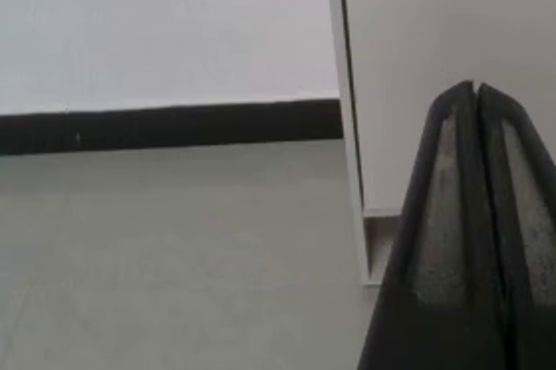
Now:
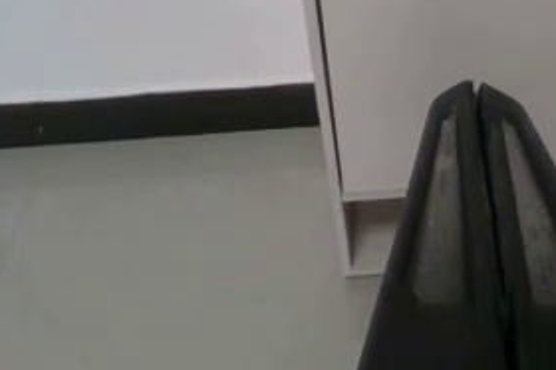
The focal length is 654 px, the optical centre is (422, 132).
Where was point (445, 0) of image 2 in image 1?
[465, 38]
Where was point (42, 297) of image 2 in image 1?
[79, 296]
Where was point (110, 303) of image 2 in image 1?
[142, 304]
